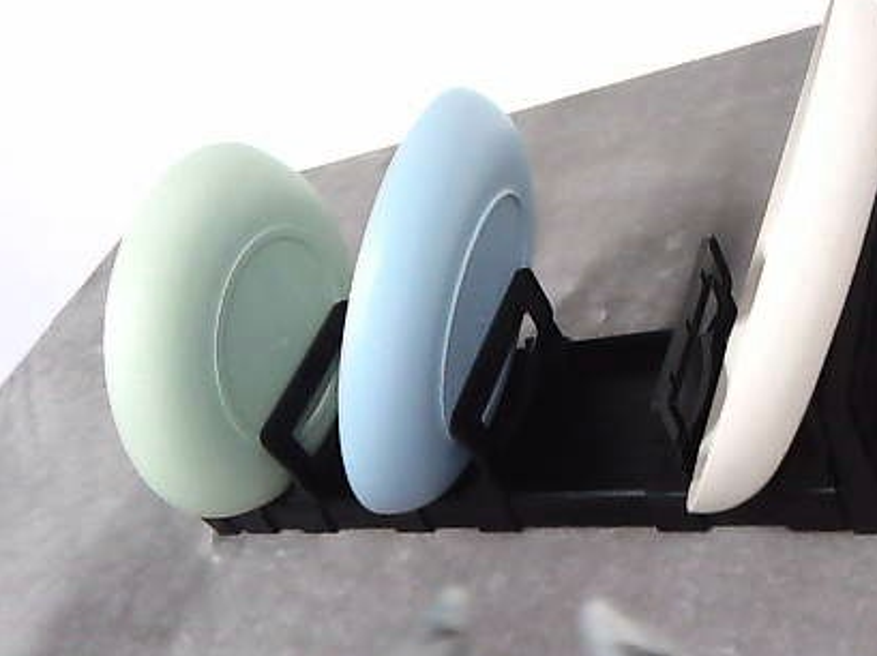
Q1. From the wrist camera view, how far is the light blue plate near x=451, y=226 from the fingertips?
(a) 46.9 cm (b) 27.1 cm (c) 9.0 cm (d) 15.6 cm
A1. b

